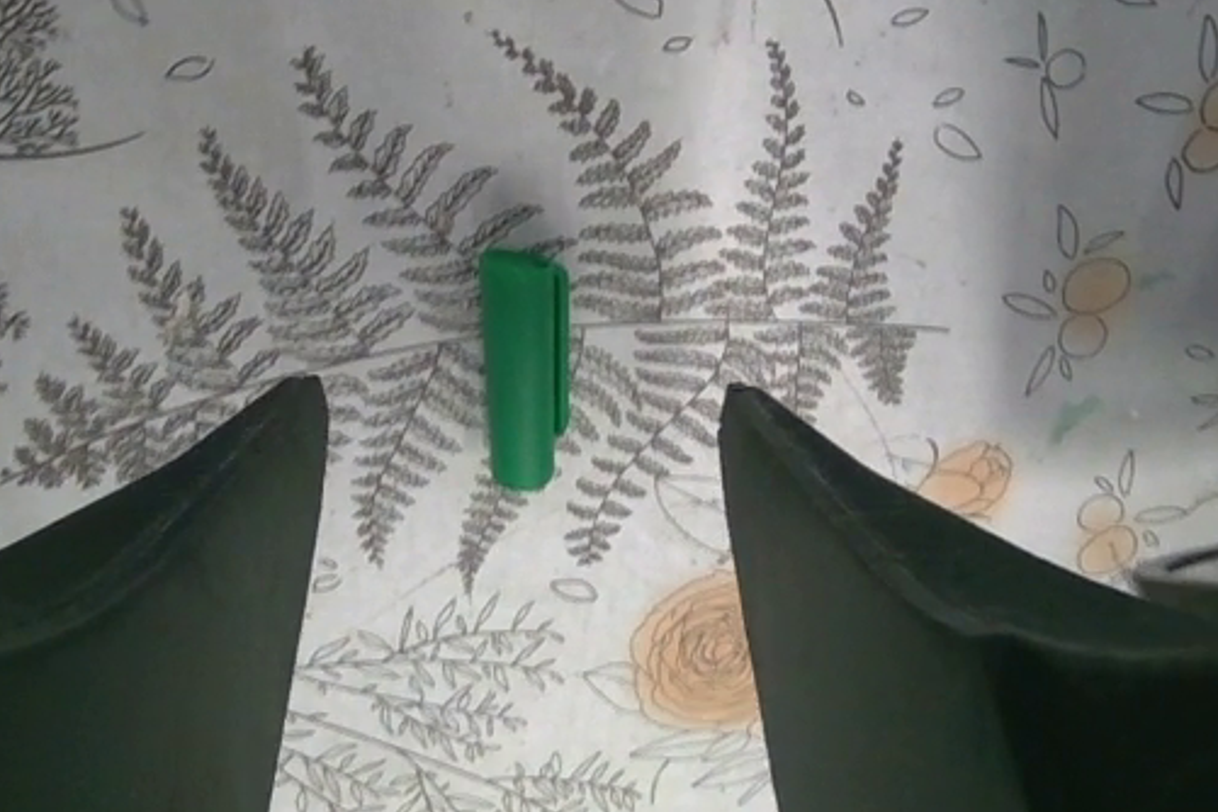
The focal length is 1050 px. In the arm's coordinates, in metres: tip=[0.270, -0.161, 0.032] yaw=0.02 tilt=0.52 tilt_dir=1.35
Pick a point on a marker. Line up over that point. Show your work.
Marker: at (526, 288)
Going straight down, the gripper lands at: (512, 349)
Offset right in the picture ≈ 0.002 m
Offset up in the picture ≈ 0.010 m
Picture right, in the arm's axes = (cos(yaw), sin(yaw)) = (cos(0.02), sin(0.02)) = (1.000, 0.020)
Picture up, in the arm's axes = (-sin(yaw), cos(yaw)) = (-0.020, 1.000)
Move = offset right · picture right + offset up · picture up = 0.002 · (1.000, 0.020) + 0.010 · (-0.020, 1.000) = (0.002, 0.010) m
New position = tip + move = (0.270, -0.161) + (0.002, 0.010) = (0.272, -0.151) m
Length of the move = √(0.002² + 0.010²) = 0.010 m
Already lined up (within 0.02 m)? 0.010 < 0.02, so yes
